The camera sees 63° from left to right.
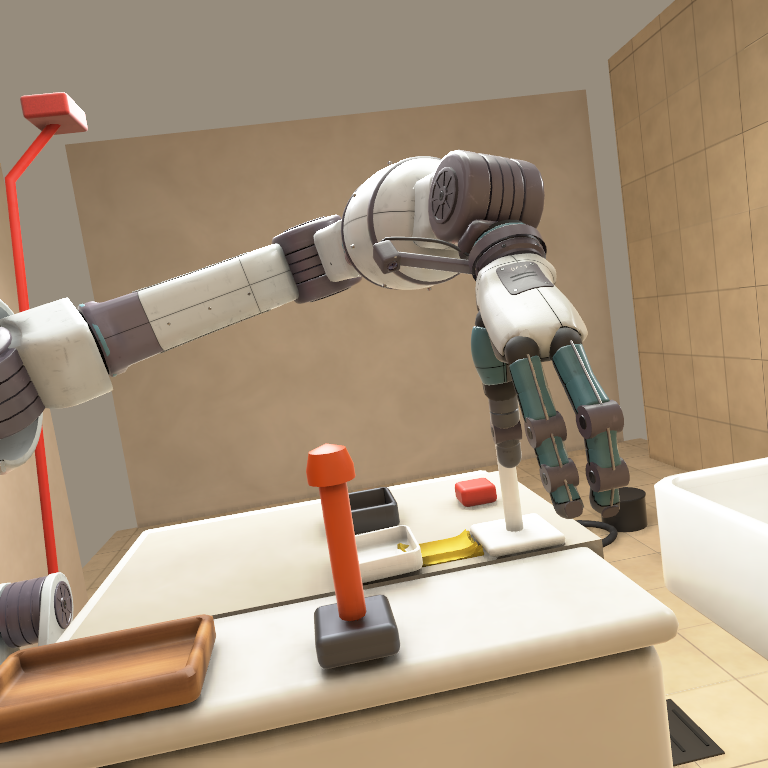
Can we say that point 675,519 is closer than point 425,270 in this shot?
No

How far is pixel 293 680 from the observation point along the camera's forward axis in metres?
0.556

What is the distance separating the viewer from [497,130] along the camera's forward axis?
14.638ft

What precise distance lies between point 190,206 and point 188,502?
2.028m

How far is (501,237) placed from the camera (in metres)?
0.511

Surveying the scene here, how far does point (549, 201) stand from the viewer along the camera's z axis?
4.554m

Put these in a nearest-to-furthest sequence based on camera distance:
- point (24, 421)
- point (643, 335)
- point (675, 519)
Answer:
point (24, 421)
point (675, 519)
point (643, 335)

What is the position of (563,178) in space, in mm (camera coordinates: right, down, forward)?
(1300, -1488, 4553)

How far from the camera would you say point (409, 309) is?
176.49 inches

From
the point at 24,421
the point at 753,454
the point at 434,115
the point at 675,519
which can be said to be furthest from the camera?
the point at 434,115

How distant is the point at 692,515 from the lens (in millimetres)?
1019

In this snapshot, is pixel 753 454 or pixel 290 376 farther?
pixel 290 376

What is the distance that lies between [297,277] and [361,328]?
3.523 meters

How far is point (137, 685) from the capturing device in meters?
0.529

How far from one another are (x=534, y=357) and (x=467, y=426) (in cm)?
422.8

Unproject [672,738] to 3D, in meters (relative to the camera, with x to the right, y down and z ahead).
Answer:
(0.742, 0.912, 1.618)

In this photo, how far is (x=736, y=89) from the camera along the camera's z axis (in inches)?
116.25

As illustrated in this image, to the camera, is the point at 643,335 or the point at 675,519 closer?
the point at 675,519

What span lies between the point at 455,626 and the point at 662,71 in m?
3.769

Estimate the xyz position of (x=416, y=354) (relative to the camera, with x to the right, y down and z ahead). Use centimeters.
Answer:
(23.3, -21.2, 451.6)

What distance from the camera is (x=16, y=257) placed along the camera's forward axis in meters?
1.709

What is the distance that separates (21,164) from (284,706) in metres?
1.722

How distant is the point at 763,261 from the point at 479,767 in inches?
120.67
